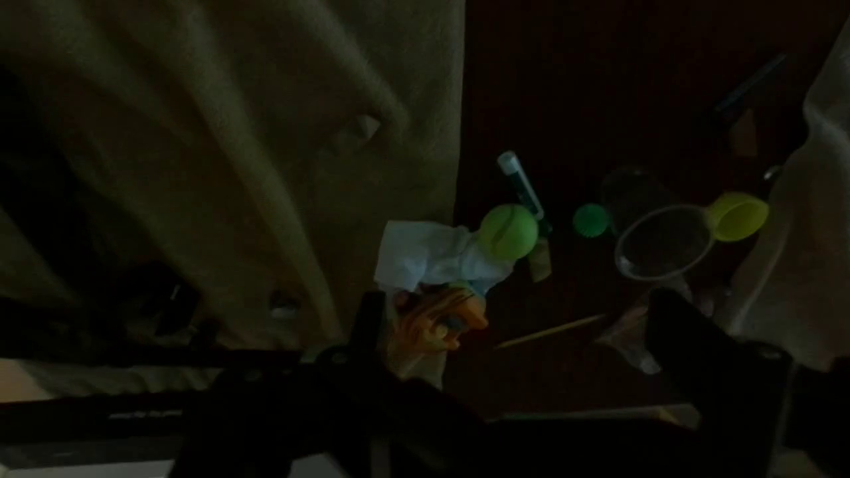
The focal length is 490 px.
dist the marker located at column 522, row 184 to the toy located at column 439, row 320? No need to be exact.
around 195 millimetres

To pick up the green tennis ball located at column 509, row 232, how wide is it across? No need to be exact.
around 67 millimetres

